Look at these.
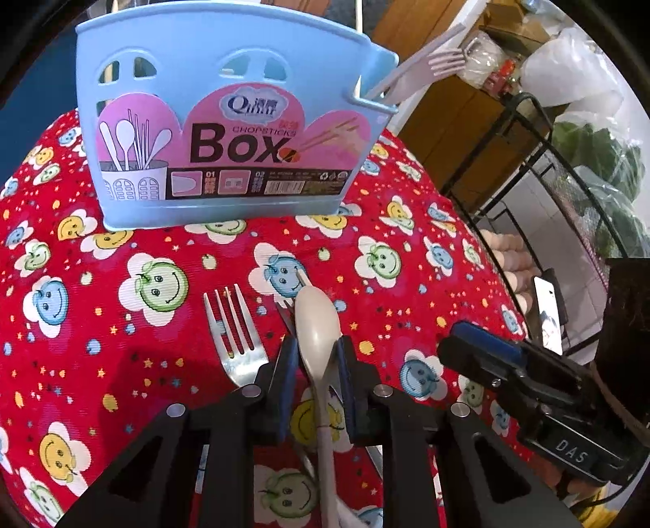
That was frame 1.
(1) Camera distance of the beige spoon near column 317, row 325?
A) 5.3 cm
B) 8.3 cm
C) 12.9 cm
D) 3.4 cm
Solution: C
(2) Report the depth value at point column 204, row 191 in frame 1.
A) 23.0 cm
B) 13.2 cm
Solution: B
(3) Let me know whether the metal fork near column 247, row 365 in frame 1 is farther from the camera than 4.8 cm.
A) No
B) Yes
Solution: B
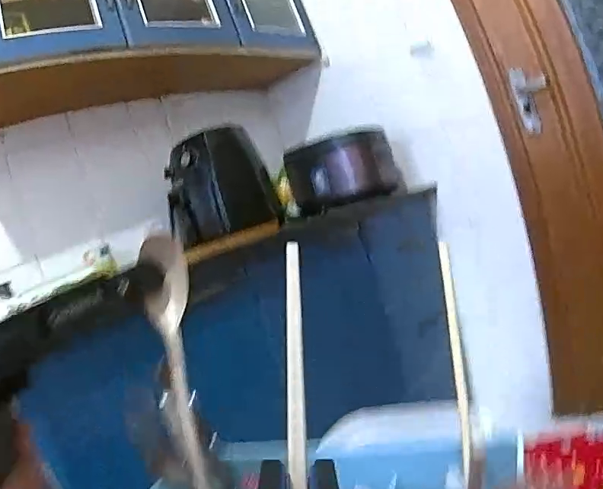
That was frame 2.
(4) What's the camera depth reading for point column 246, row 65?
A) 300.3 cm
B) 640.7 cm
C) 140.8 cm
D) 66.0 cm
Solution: C
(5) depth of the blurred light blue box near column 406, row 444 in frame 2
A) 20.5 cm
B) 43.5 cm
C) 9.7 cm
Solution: A
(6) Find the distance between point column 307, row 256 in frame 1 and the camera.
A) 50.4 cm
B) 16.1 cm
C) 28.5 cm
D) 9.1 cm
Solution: B
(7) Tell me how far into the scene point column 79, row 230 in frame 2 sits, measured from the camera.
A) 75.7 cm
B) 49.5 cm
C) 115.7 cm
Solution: C
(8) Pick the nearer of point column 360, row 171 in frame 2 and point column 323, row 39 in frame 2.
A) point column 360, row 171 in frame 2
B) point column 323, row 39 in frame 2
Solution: A
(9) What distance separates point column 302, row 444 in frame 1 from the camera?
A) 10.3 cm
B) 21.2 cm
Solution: A
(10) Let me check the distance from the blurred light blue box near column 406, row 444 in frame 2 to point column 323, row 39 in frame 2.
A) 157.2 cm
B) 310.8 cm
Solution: A
